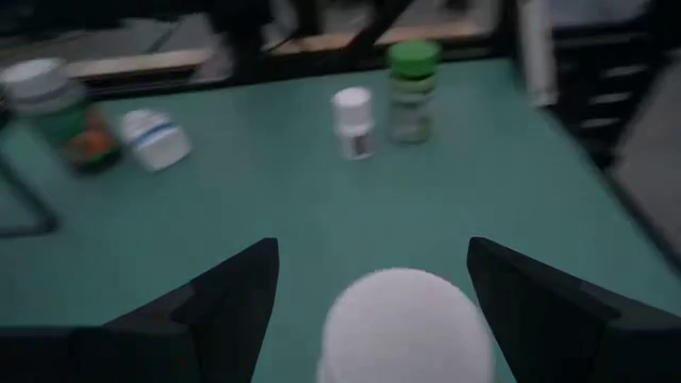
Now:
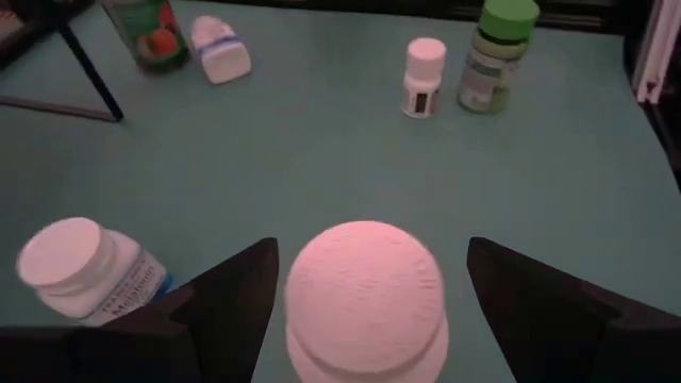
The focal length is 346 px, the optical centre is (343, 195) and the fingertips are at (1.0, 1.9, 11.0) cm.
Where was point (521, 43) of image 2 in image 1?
[431, 77]
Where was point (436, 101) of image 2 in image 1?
[374, 141]
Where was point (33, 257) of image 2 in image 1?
out of view
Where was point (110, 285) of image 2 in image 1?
out of view
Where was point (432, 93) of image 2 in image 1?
[368, 134]
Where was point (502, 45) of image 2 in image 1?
[416, 81]
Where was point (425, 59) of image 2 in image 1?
[353, 107]
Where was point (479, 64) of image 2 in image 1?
[400, 102]
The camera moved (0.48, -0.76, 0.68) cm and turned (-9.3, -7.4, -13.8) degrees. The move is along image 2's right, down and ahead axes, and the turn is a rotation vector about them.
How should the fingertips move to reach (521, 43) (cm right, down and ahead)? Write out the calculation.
In image 1: (431, 77)
Lens distortion: small
With the camera's turn undone = (431, 77) rotated by (9.3, 7.4, 13.8) degrees = (525, 37)
Disparity in y = 37 - 43 = -6 px, too small to triangulate
Depth ≈ 28.5 cm
Right of the camera ≈ 14.9 cm
Down from the camera ≈ -12.7 cm
From the fingertips = (right, down, depth) - fingertips = (14.9, -12.7, 28.5) - (1.0, 1.9, 11.0) = (13.9, -14.6, 17.5) cm
Between the fingers? no
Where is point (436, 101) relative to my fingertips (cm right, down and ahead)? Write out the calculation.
In image 1: (374, 141)
Lens distortion: small
With the camera's turn undone = (374, 141) rotated by (9.3, 7.4, 13.8) degrees = (441, 95)
Disparity in y = 95 - 101 = -6 px, too small to triangulate
Depth ≈ 33.4 cm
Right of the camera = (x - centre x) * depth / focal length = (436 - 343) * 33.4 / 346 = 9.0 cm
Down from the camera = (y - centre y) * depth / focal length = (101 - 195) * 33.4 / 346 = -9.1 cm
From the fingertips = (right, down, depth) - fingertips = (9.0, -9.1, 33.4) - (1.0, 1.9, 11.0) = (8.0, -11.0, 22.4) cm
Between the fingers? no
